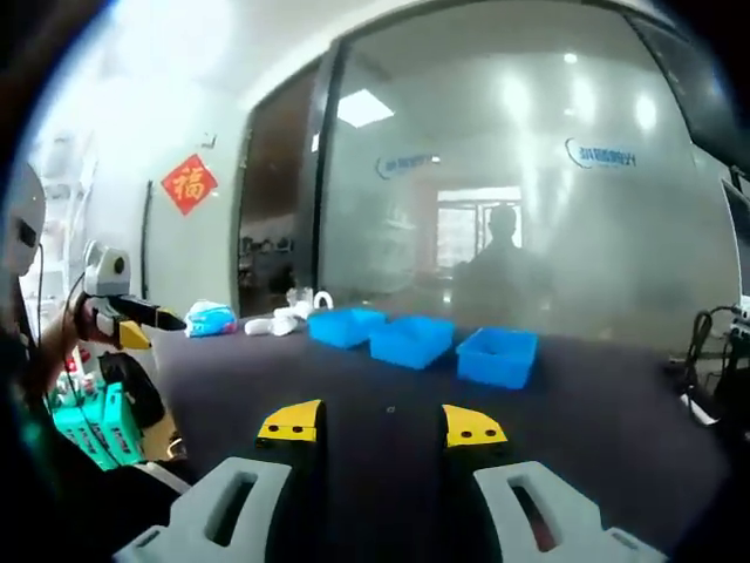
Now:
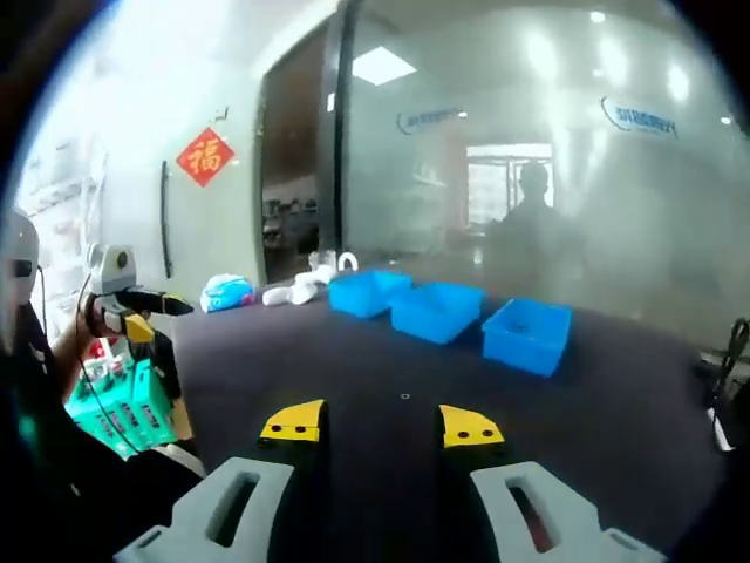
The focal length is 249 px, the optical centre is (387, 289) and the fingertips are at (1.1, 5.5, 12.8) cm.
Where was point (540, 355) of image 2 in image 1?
[512, 371]
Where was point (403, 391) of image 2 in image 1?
[389, 404]
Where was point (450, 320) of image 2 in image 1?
[426, 348]
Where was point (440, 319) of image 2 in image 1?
[416, 347]
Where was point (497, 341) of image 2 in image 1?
[471, 362]
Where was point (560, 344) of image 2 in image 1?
[528, 363]
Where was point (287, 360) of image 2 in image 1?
[270, 384]
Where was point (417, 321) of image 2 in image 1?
[395, 350]
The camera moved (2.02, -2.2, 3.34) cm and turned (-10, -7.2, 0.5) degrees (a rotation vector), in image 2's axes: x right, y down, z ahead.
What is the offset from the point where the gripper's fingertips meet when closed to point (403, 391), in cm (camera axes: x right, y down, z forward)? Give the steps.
Same point in image 1: (389, 404)
Lens distortion: too large to triangulate
Depth ≈ 27.0 cm
Right of the camera ≈ 1.8 cm
Down from the camera ≈ 11.7 cm
Offset = (right, down, depth) - fingertips = (1.8, 11.7, 27.0) - (1.1, 5.5, 12.8) = (0.7, 6.2, 14.2) cm
Between the fingers? no
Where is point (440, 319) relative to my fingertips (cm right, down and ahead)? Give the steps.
Same point in image 1: (416, 347)
Lens distortion: small
With the camera's turn undone = (416, 347) rotated by (10, 7.2, -0.5) degrees = (448, 303)
Shift in y = 303 - 319 = -16 px
Pixels from centre = 303 - 289 = 14 px
Depth = (focal length * move down - pixels from centre * move ahead) / shift = (249 * (-2.2) - 14 * 3.34) / (-16) = (-547.8 - 46.76) / (-16) = -594.56 / (-16) = 37.2 cm
Right of the camera = (x - centre x) * depth / focal length = (440 - 387) * 37.2 / 249 = 7.9 cm
Down from the camera = (y - centre y) * depth / focal length = (319 - 289) * 37.2 / 249 = 4.5 cm
Offset = (right, down, depth) - fingertips = (7.9, 4.5, 37.2) - (1.1, 5.5, 12.8) = (6.8, -1.0, 24.4) cm
Between the fingers? no
